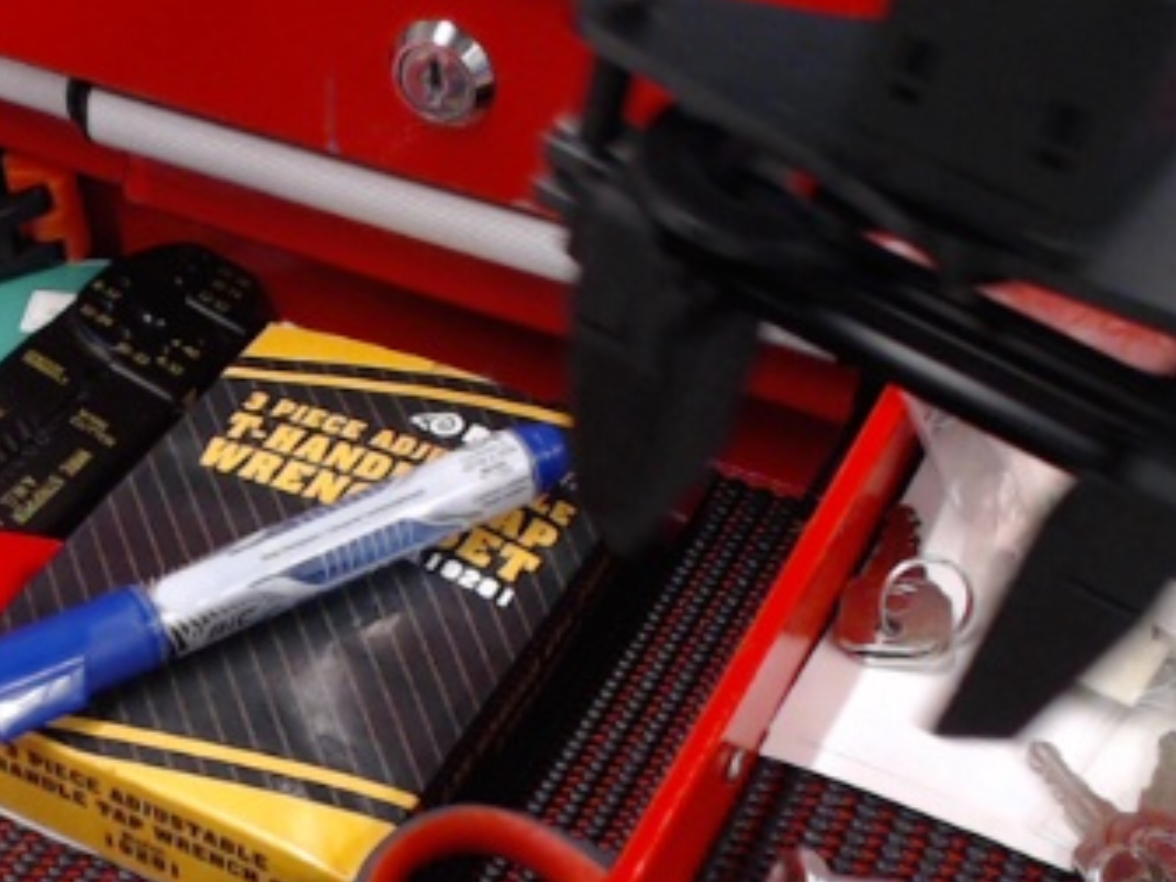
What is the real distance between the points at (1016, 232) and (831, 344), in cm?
3.3
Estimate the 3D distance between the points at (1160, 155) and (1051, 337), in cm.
2.6
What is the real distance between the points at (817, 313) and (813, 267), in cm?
0.6
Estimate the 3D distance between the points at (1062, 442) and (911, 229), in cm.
3.3
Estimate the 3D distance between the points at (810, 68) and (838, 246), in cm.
2.1
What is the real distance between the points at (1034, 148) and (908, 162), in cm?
1.4
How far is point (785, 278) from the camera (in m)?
0.243
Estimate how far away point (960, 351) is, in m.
0.235
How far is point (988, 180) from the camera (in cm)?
21.3
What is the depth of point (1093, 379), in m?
0.231
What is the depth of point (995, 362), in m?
0.232
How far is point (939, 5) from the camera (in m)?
0.205
